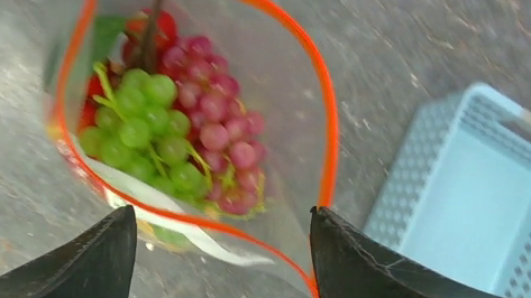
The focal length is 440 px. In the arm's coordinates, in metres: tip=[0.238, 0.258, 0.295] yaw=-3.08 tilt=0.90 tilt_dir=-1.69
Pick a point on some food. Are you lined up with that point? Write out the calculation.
Food: pixel (174, 127)
Spot straight below the gripper: (176, 187)
Gap right in the image ≈ -0.002 m
Gap up in the image ≈ 0.039 m
Image right, in the arm's axes = (cos(yaw), sin(yaw)) = (cos(-3.08), sin(-3.08)) = (-0.998, -0.062)
Image up, in the arm's axes = (-sin(yaw), cos(yaw)) = (0.062, -0.998)
Move = gap right · image right + gap up · image up = -0.002 · (-0.998, -0.062) + 0.039 · (0.062, -0.998) = (0.004, -0.039) m
Goal = tip + move = (0.238, 0.258) + (0.004, -0.039) = (0.242, 0.219) m
Length of the move = √(0.004² + (-0.039)²) = 0.039 m
Lined up (within 0.02 m)? 0.039 ≥ 0.02, so no
